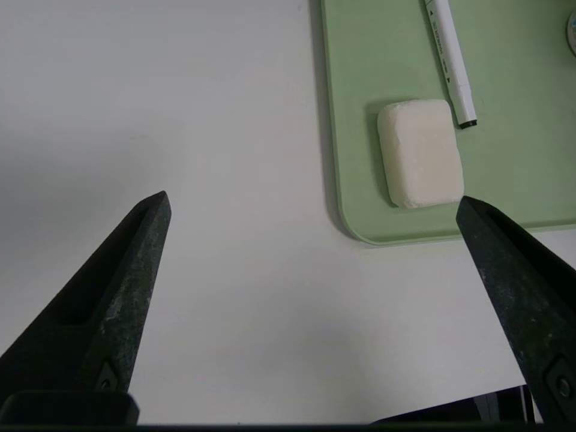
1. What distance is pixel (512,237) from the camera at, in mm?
101 mm
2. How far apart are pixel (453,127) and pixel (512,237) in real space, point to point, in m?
0.278 m
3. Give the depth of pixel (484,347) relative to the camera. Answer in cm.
34.6 cm
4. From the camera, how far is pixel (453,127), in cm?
34.9 cm
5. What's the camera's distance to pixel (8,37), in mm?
256 mm
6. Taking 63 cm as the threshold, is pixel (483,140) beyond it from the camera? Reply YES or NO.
NO
